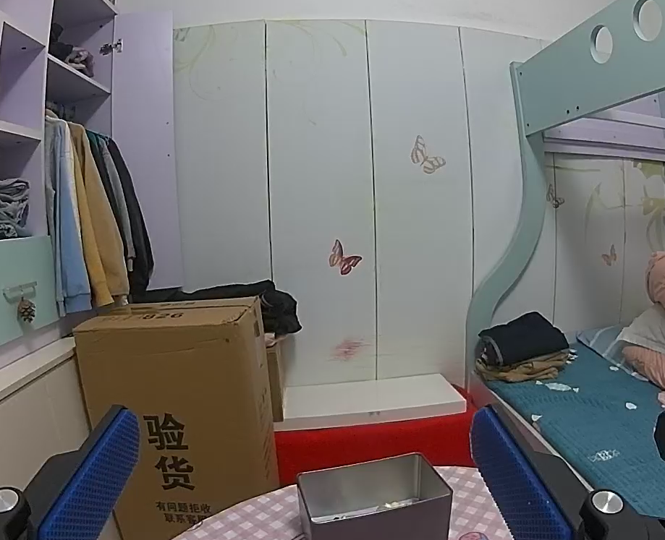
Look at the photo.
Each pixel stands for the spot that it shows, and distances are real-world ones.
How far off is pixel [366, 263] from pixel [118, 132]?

109.1 centimeters

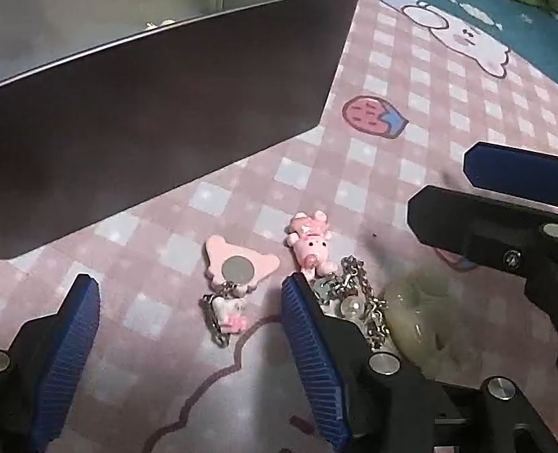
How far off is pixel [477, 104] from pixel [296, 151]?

12.1 centimeters

